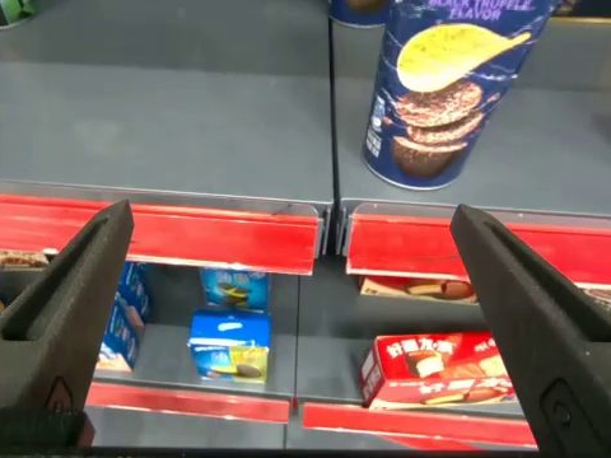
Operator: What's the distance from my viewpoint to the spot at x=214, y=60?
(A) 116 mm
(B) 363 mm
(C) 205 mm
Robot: (B)
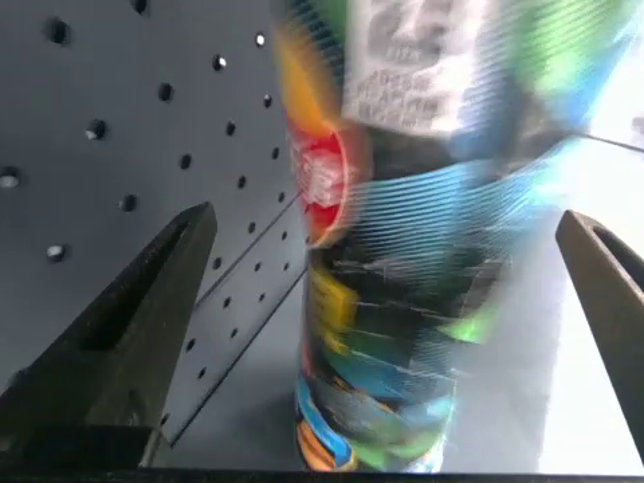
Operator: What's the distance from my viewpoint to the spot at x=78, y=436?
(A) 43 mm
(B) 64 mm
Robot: (B)
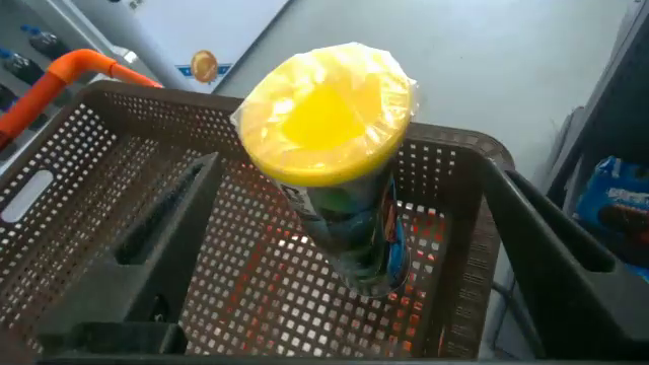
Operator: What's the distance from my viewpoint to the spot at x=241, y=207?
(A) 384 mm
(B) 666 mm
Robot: (A)
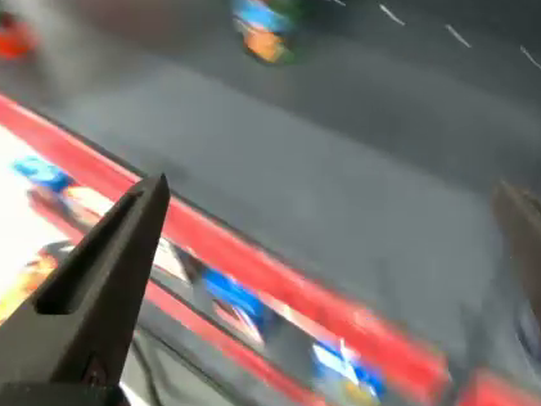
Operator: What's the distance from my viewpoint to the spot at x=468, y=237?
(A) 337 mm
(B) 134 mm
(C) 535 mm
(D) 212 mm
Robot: (A)
